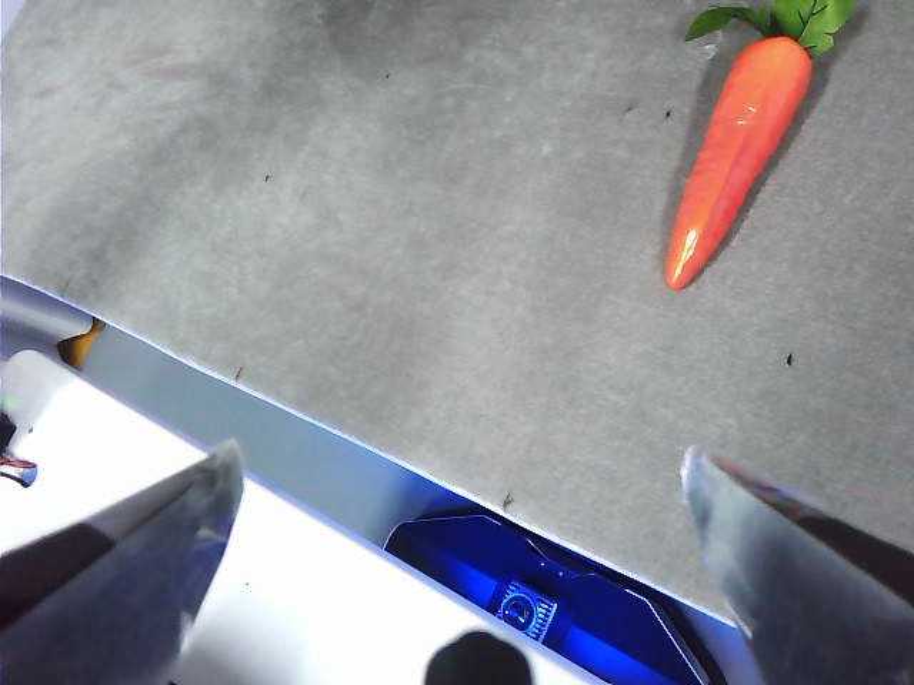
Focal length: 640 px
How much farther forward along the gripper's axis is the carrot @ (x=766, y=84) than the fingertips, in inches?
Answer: Approx. 9.4 inches.
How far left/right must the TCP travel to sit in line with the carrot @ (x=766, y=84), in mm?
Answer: Around 152 millimeters to the right.
